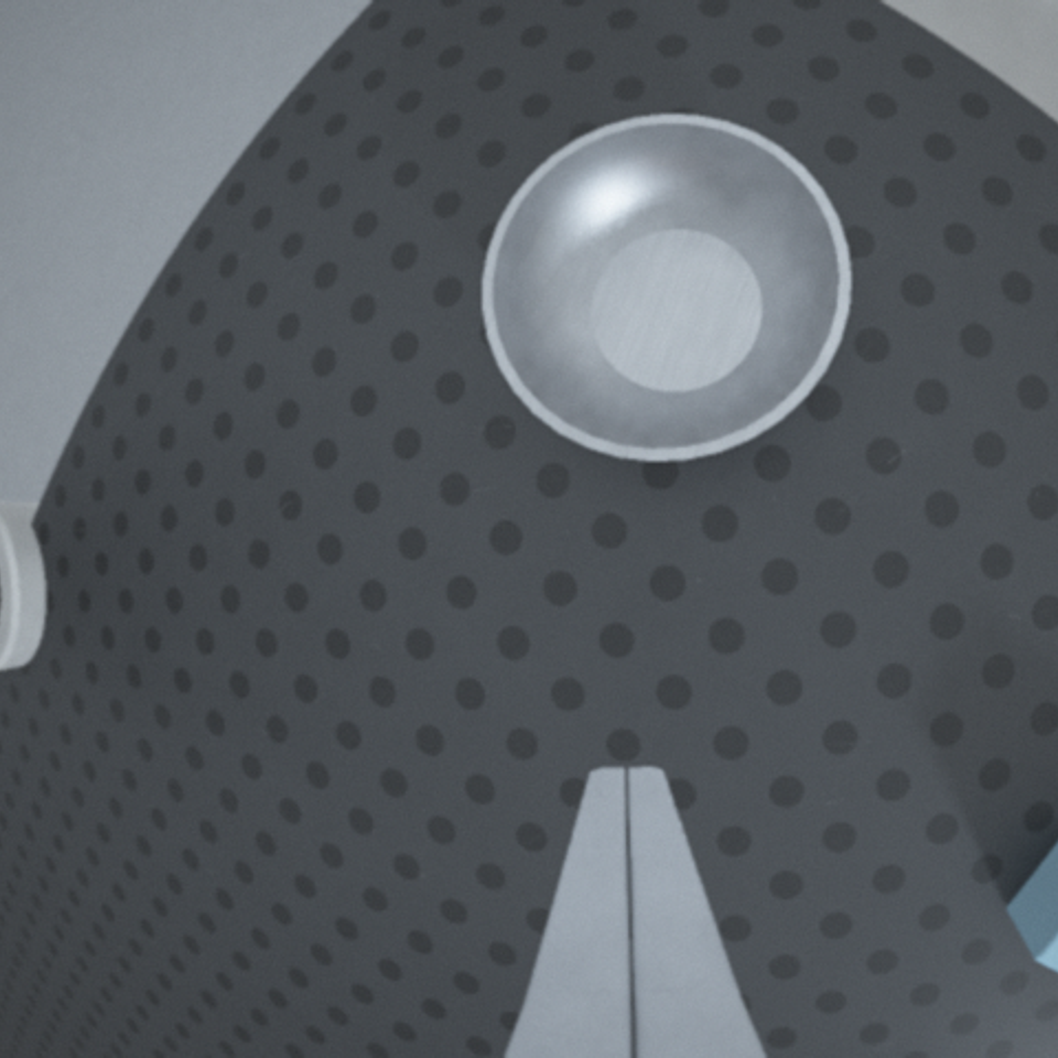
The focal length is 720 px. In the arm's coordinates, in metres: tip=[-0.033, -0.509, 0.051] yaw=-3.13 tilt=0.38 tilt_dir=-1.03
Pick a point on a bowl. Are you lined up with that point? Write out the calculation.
Bowl: at (666, 287)
Spot straight below the gripper: (689, 664)
Gap right in the picture: about -0.003 m
Gap up in the picture: about 0.117 m
Picture right, in the arm's axes = (cos(yaw), sin(yaw)) = (cos(-3.13), sin(-3.13)) = (-1.000, -0.012)
Picture up, in the arm's axes = (-sin(yaw), cos(yaw)) = (0.012, -1.000)
Move = gap right * picture right + gap up * picture up = -0.003 * (-1.000, -0.012) + 0.117 * (0.012, -1.000) = (0.004, -0.117) m
New position = tip + move = (-0.033, -0.509) + (0.004, -0.117) = (-0.029, -0.626) m
Length of the move = sqrt(0.004^2 + (-0.117)^2) = 0.117 m
Lined up (within 0.02 m)? 0.117 >= 0.02, so no
